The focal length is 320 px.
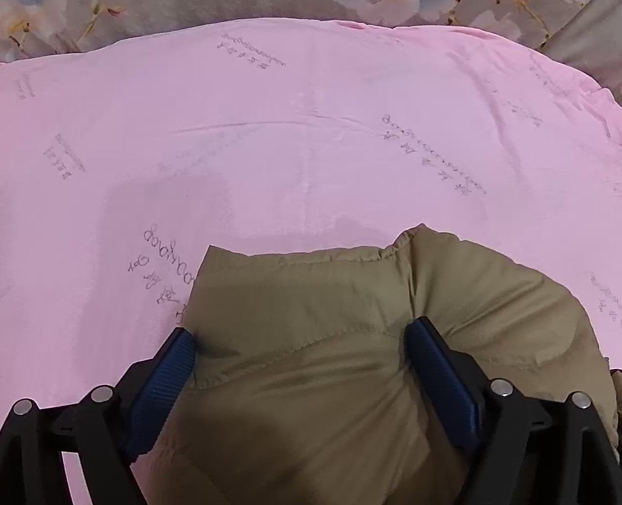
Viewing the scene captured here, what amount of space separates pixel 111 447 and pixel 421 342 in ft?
0.32

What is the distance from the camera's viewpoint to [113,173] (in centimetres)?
22.1

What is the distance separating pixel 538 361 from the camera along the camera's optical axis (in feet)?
0.31

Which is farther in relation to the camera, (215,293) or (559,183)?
(559,183)

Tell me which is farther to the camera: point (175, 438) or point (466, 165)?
point (466, 165)

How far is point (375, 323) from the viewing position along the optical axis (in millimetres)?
114

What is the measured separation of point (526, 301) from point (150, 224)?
224 mm

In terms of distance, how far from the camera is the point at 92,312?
153 millimetres

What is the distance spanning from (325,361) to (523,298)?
8.7 centimetres

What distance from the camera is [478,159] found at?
24.8 centimetres

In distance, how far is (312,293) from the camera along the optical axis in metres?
0.12

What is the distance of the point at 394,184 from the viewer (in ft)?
0.74

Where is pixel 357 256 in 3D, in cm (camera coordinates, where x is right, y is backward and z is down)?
(1.9, -12.9, 0.2)

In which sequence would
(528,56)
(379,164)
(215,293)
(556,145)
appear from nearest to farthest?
1. (215,293)
2. (379,164)
3. (556,145)
4. (528,56)

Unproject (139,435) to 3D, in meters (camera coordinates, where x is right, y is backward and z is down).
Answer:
(-0.045, -0.064, 0.049)

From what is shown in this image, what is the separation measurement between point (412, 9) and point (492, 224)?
400 mm

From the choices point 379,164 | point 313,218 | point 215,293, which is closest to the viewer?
point 215,293

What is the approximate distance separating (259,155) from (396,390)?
19.4cm

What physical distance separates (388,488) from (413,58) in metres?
0.44

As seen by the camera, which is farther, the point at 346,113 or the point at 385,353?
the point at 346,113

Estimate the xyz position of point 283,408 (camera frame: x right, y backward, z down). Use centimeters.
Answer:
(-0.9, -9.8, 5.3)

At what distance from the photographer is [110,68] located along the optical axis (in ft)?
1.00

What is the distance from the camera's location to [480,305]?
4.44 inches
